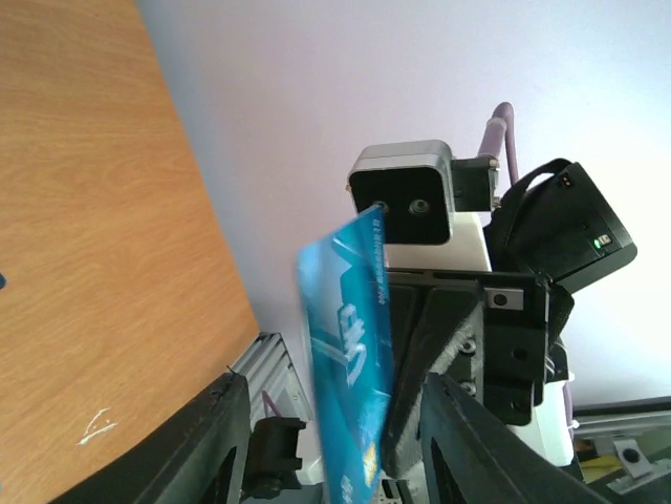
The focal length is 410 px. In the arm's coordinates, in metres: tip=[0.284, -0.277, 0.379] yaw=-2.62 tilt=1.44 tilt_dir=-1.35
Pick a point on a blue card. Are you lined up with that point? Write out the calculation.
Blue card: pixel (343, 286)
Going straight down, the gripper lands at: (331, 395)
Error right in the image ~ -0.012 m, ignoring height (the point only appears right of the landing spot because of the viewpoint)
Error up in the image ~ 0.021 m
Image right, in the arm's axes = (cos(yaw), sin(yaw)) = (cos(-2.62), sin(-2.62)) = (-0.867, -0.498)
Image up, in the arm's axes = (-sin(yaw), cos(yaw)) = (0.498, -0.867)
Move = error right * image right + error up * image up = -0.012 * (-0.867, -0.498) + 0.021 * (0.498, -0.867) = (0.021, -0.012) m
New position = tip + move = (0.284, -0.277) + (0.021, -0.012) = (0.305, -0.289) m
Distance to move = sqrt(0.021**2 + (-0.012)**2) = 0.024 m
Lined up (within 0.02 m)? 0.024 >= 0.02, so no
